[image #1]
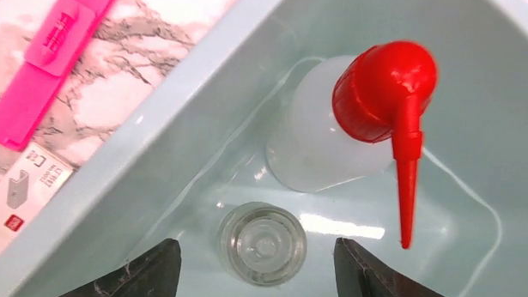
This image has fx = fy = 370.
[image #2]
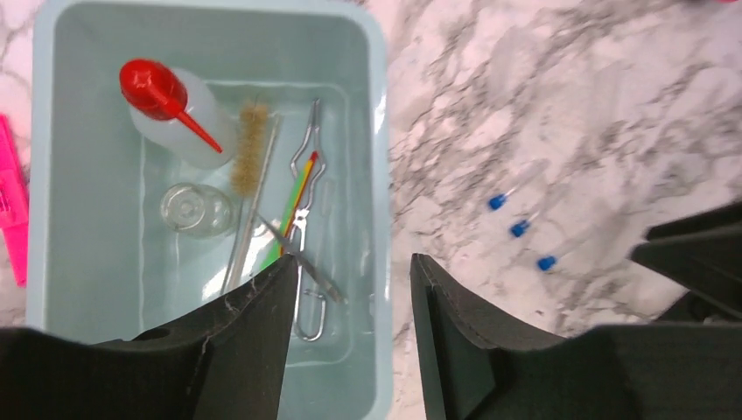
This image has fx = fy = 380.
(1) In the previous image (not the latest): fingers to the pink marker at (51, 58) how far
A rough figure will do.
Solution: 19 centimeters
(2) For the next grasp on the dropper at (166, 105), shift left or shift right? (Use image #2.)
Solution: left
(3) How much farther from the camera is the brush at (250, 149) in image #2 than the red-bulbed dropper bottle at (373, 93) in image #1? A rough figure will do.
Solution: 23 centimeters
